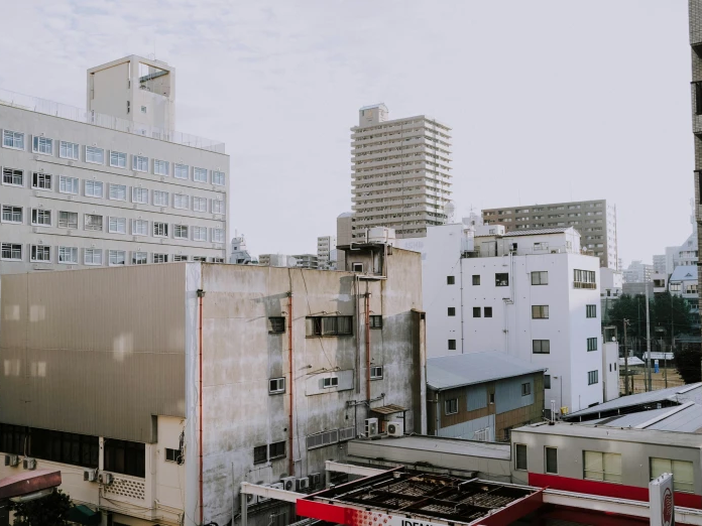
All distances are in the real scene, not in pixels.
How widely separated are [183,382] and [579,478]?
11721mm

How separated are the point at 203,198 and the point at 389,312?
24928 millimetres

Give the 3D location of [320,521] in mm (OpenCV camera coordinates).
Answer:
(-925, 7800, 19163)

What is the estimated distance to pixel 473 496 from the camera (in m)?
16.5

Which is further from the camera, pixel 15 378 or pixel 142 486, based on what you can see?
pixel 15 378

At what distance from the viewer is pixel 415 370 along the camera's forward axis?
89.6ft

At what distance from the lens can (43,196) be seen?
3688 centimetres

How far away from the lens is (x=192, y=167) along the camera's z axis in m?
46.1

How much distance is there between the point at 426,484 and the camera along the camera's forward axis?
1797 centimetres

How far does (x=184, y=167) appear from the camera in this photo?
4559cm

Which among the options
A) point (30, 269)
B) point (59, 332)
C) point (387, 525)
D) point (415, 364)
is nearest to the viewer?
point (387, 525)

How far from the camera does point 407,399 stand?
26780 mm

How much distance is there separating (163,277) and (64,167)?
22860 millimetres

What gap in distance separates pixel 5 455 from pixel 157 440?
26.4 feet

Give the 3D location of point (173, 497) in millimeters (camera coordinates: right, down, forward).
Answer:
(-5004, 6632, 18006)

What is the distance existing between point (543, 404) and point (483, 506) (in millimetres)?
23995

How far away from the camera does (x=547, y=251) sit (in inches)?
1703

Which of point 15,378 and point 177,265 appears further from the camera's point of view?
point 15,378

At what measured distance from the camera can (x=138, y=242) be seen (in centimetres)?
4264

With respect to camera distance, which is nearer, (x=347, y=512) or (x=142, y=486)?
(x=347, y=512)

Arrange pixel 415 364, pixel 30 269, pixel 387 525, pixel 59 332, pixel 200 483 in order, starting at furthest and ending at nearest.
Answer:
pixel 30 269
pixel 415 364
pixel 59 332
pixel 200 483
pixel 387 525

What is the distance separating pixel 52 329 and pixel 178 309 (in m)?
6.53

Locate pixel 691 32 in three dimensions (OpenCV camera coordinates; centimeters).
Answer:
(829, -561, 1542)
